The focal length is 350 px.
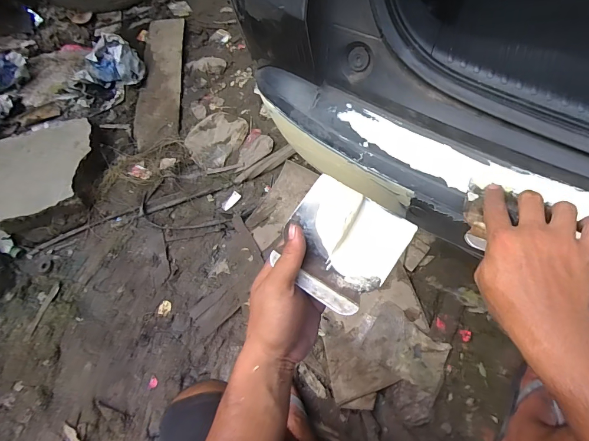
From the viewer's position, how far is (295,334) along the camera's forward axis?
12.67 inches

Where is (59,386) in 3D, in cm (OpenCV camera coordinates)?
(-59.2, 41.9, 90.5)

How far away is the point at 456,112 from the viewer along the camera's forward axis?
1.355 ft

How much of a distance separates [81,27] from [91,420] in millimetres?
1520

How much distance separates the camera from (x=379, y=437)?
2.626 ft

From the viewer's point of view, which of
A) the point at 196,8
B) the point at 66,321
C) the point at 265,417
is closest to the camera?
the point at 265,417

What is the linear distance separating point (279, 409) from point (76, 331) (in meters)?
0.866

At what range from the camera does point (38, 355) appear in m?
0.934

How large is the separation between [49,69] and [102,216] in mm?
715

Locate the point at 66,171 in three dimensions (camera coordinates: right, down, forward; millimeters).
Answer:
(-683, -149, 1074)

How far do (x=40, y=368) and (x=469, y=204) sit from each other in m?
1.074

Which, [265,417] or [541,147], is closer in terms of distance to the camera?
[265,417]

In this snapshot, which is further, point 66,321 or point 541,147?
point 66,321

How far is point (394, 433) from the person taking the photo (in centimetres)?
80.0

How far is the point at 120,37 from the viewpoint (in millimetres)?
1423

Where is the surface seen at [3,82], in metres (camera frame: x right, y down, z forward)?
(-1.062, -0.506, 1.317)

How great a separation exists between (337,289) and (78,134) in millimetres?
1161

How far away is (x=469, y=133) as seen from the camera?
16.36 inches

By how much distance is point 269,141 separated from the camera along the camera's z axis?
1210 mm

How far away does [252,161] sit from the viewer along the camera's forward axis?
1.178 m

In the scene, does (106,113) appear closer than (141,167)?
No

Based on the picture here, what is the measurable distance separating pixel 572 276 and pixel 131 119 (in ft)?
4.445

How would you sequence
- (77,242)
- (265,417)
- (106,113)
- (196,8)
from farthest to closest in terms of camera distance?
(196,8) > (106,113) > (77,242) > (265,417)
